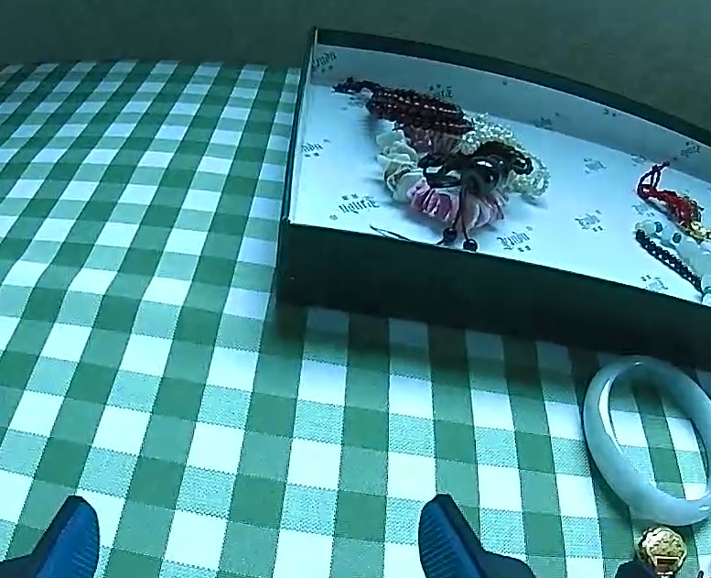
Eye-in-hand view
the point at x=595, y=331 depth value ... 8 in
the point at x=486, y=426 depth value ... 7 in
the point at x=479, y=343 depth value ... 8 in
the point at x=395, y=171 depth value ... 10 in
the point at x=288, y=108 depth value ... 12 in
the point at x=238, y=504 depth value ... 6 in
